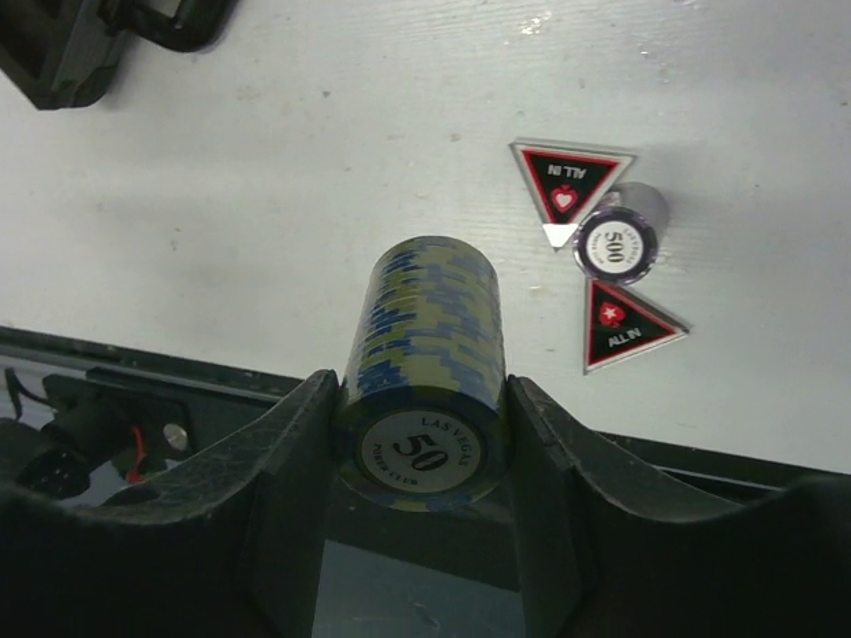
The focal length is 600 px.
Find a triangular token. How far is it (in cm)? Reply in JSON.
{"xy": [632, 325], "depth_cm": 36.1}
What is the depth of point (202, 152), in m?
0.449
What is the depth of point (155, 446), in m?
0.596
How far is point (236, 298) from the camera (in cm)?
49.2
